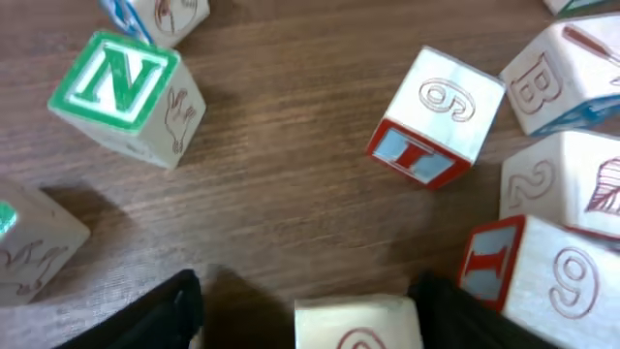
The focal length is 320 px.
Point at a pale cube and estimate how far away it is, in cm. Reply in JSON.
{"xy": [357, 325], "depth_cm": 7.6}
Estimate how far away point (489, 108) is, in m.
0.097
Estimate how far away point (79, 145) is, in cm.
11.8
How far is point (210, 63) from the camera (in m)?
0.132
